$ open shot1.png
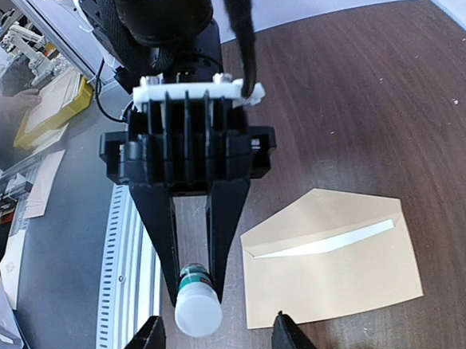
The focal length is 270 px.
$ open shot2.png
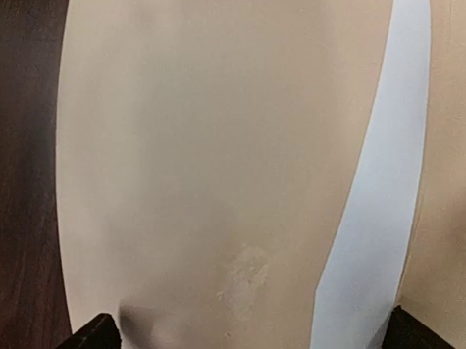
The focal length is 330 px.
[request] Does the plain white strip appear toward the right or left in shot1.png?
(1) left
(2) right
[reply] (2) right
